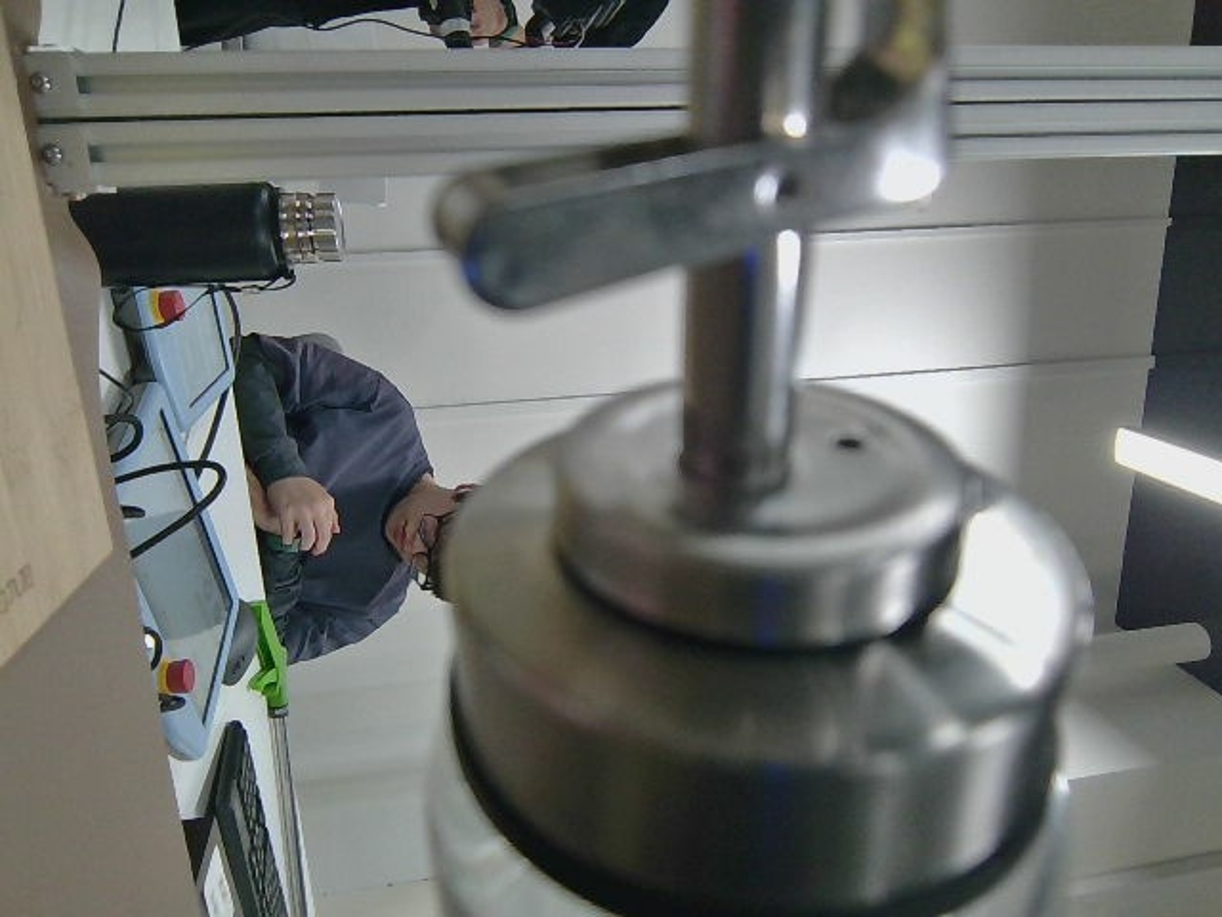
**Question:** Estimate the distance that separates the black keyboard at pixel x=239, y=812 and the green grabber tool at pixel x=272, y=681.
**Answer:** around 26.1 cm

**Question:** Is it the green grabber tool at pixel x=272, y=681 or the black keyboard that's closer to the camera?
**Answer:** the black keyboard

